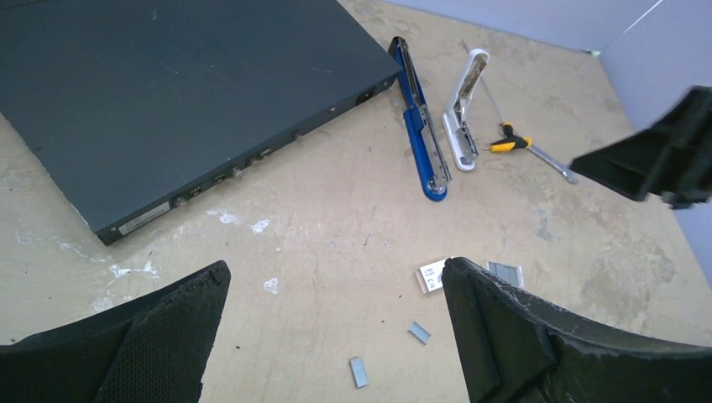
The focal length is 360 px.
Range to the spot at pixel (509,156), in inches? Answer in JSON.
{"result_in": 23.7}

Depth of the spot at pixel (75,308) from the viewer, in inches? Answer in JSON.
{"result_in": 12.8}

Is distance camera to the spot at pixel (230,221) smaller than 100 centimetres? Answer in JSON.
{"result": true}

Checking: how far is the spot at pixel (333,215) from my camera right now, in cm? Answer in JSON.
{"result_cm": 45.0}

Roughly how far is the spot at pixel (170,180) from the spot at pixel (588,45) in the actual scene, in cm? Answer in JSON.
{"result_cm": 95.8}

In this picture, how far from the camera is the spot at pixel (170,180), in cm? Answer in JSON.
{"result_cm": 35.6}

